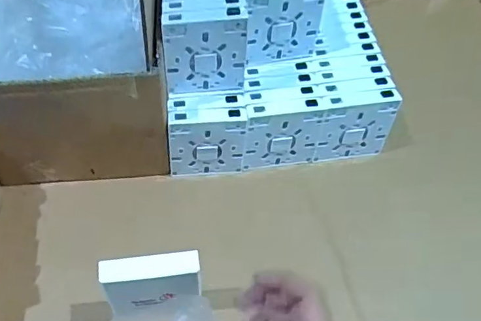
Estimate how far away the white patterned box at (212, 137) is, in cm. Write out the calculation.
Opposite edges: (168, 141), (244, 141)
Real size ~ 8.8 cm
Apparent size = 244 - 168 = 76 px
Focal length ~ 470 px
Depth = focal length * real size / apparent size = 470 * 8.8 / 76 = 54.4 cm
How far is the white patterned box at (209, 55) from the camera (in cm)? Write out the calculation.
Opposite edges: (222, 9), (222, 90)
Real size ~ 8.5 cm
Apparent size = 90 - 9 = 81 px
Depth = focal length * real size / apparent size = 470 * 8.5 / 81 = 49.3 cm
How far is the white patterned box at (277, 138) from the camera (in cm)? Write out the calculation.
Opposite edges: (246, 134), (318, 134)
Real size ~ 8.4 cm
Apparent size = 318 - 246 = 72 px
Depth = focal length * real size / apparent size = 470 * 8.4 / 72 = 54.8 cm
